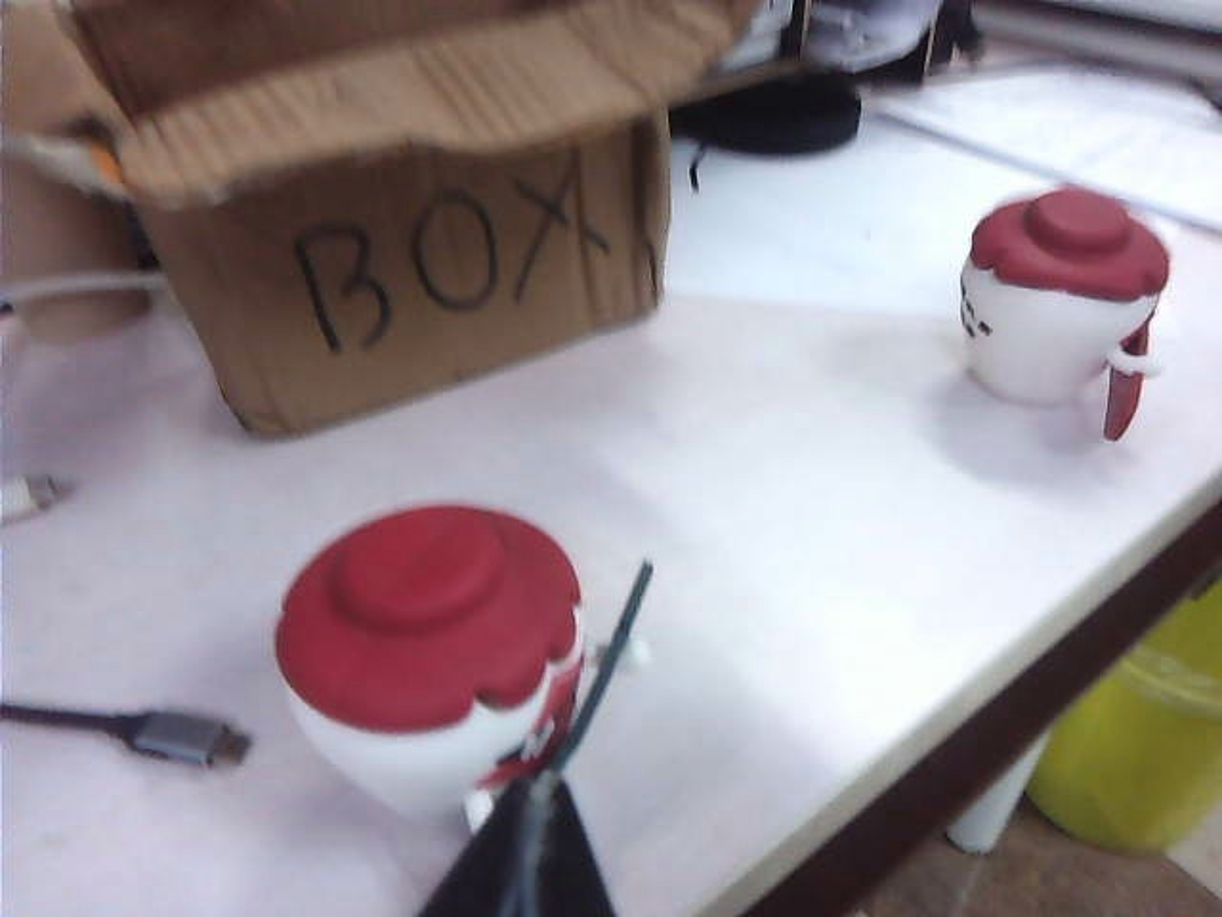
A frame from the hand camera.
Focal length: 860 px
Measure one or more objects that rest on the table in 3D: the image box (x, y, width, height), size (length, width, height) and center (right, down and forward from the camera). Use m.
red and white jar: [275, 506, 307, 308], [0.062, 0.047, 0.075], [-0.037, 0.056, 0.199] m

